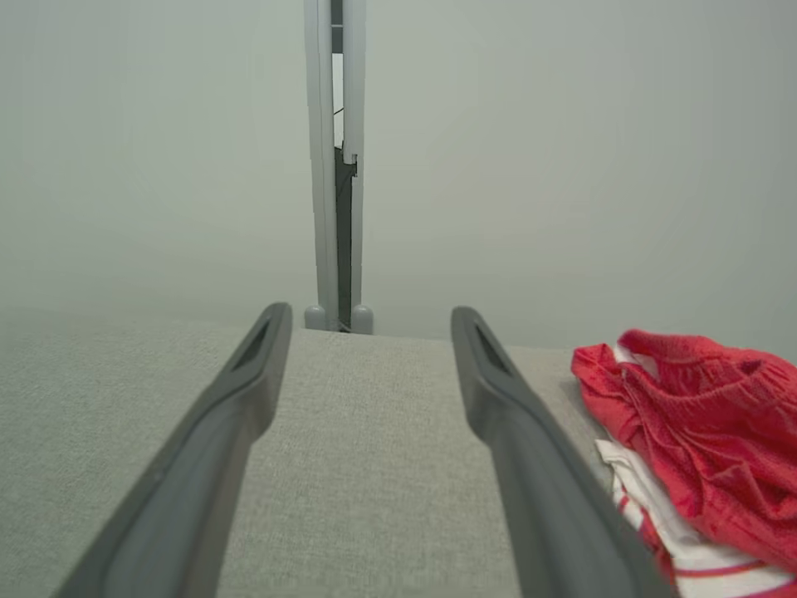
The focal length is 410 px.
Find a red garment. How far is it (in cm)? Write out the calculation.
Location: (770, 443)
Edges: (710, 537), (794, 366)
Span in pixels = √((794 − 710)² + (537 − 366)²) = 191 px
Physical span ≈ 9.4 cm
Distance from the camera = focal length × physical span / span in pixels = 410 × 9.4 / 191 = 20.2 cm
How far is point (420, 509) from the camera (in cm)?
22.4
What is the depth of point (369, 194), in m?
0.645
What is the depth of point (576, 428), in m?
0.289
